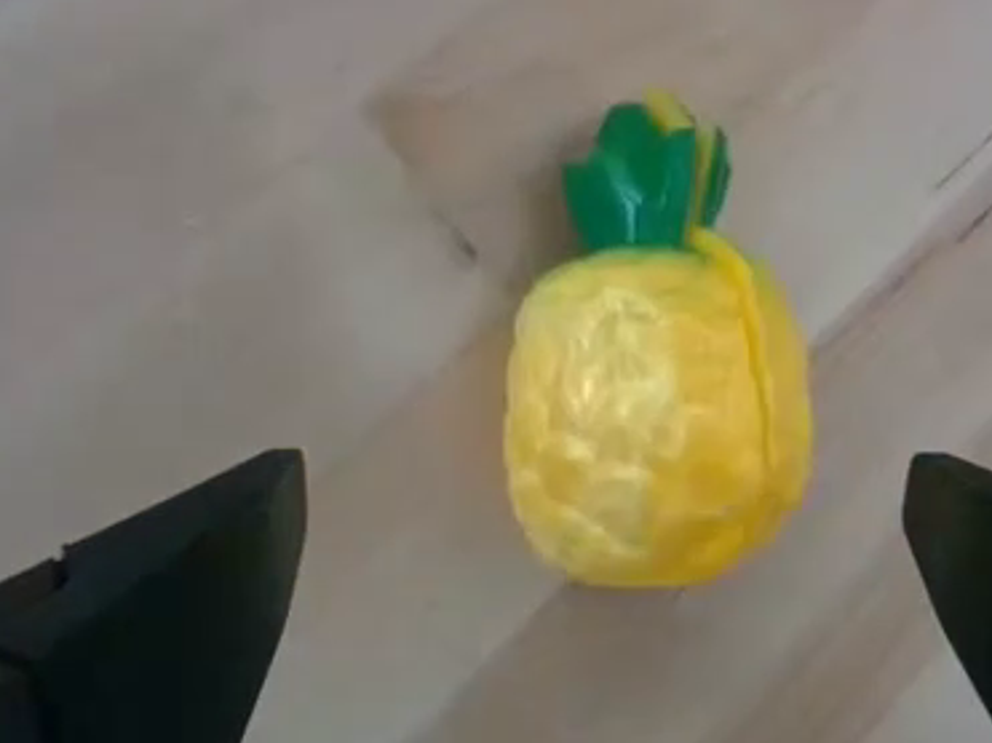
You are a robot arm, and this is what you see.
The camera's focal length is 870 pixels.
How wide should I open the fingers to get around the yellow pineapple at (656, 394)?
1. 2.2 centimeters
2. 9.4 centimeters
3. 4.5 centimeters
3. 4.5 centimeters
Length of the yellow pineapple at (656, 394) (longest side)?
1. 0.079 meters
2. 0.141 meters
1. 0.079 meters
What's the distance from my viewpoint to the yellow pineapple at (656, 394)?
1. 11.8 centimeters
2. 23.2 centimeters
1. 11.8 centimeters
